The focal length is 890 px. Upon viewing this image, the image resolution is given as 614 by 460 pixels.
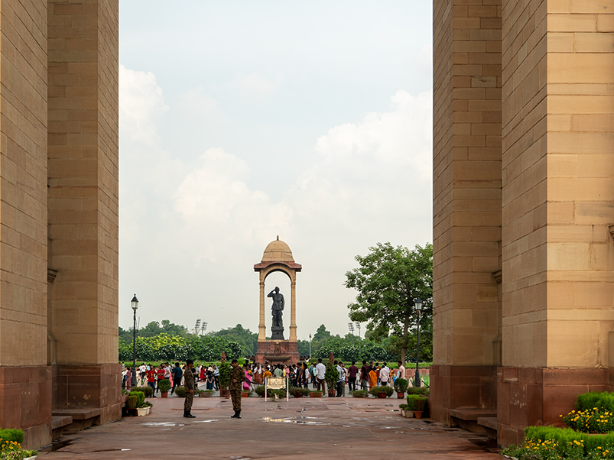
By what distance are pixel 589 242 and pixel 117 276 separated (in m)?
14.9

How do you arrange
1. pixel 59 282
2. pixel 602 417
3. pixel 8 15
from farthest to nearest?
pixel 59 282
pixel 8 15
pixel 602 417

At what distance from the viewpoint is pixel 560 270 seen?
13.7m

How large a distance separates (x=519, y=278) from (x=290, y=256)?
51.3m

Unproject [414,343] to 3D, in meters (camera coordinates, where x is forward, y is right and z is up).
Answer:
(58.31, 6.97, -7.40)

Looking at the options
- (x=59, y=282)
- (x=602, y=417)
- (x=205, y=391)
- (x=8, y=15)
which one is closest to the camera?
(x=602, y=417)

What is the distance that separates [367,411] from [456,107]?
443 inches

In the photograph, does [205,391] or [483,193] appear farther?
[205,391]

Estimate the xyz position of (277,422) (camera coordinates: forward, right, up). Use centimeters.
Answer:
(2303, -77, -499)

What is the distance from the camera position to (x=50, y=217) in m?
22.1

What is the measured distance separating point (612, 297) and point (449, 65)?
10.5 m

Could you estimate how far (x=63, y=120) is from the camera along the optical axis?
22.4m

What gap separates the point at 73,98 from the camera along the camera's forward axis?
73.9ft

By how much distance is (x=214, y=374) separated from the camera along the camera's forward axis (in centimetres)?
4623

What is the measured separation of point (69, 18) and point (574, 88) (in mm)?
13792

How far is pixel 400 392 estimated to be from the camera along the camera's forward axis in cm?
3838

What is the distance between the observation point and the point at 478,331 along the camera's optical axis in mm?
21828

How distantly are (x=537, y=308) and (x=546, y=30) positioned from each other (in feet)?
14.2

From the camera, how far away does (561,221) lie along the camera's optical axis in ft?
45.0

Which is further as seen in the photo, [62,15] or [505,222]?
[62,15]

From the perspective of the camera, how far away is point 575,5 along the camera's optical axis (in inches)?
556

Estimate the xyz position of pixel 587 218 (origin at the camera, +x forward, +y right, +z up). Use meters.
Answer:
(13.76, 4.29, 0.18)

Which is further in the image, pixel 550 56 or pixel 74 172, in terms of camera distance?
pixel 74 172
